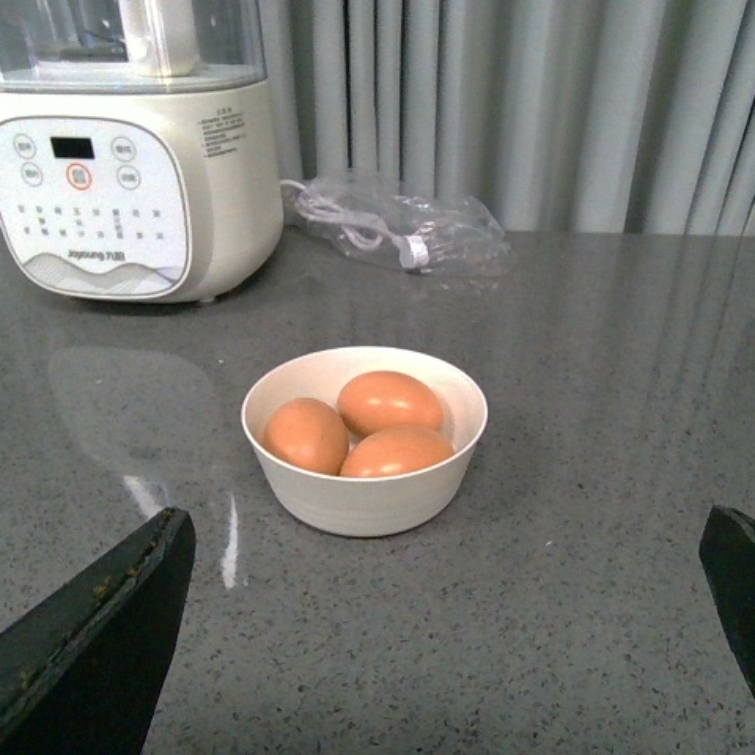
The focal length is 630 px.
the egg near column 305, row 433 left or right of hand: Left
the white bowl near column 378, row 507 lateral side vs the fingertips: Left
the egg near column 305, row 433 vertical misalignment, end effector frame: Down by 0.097 meters
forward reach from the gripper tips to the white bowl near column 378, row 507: 0.132 meters
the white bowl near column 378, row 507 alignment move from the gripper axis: Left by 0.011 meters, down by 0.111 meters
